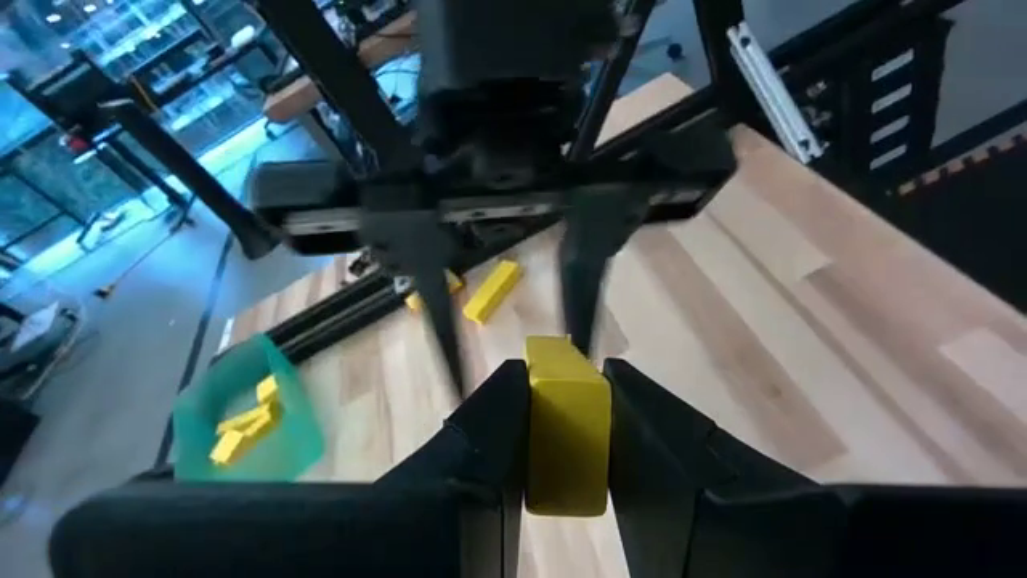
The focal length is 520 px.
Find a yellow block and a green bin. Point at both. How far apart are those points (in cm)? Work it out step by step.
Yellow block: pixel (504, 275), depth: about 57.4 cm
Green bin: pixel (286, 451), depth: about 50.6 cm
Difference across the image: about 27.5 cm
Depth difference = 57.4 - 50.6 = 6.8 cm
Distance = sqrt(difference across the image^2 + depth difference^2) = sqrt(27.5^2 + 6.8^2) = 28.3 cm
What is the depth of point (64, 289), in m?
4.219
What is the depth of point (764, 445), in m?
0.351
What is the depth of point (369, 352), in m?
0.612
